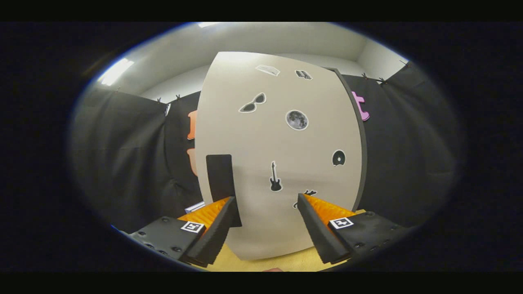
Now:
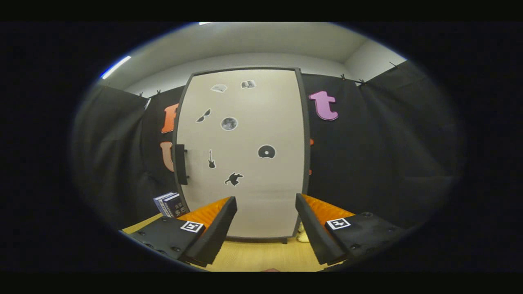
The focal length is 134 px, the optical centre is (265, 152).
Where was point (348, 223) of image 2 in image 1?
on the gripper
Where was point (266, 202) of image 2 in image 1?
hidden
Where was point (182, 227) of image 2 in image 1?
on the gripper
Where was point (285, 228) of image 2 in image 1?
hidden
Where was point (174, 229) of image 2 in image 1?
on the gripper
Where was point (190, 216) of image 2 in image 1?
on the gripper
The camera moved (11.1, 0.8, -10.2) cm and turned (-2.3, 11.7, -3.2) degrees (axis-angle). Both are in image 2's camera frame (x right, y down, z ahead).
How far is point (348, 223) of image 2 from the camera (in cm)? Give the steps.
In image 1: it moves with the camera, so can't triangulate
Estimated depth: about 7.0 cm
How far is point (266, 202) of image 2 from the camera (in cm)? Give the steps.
In image 1: hidden, so can't triangulate
Estimated depth: about 36.1 cm
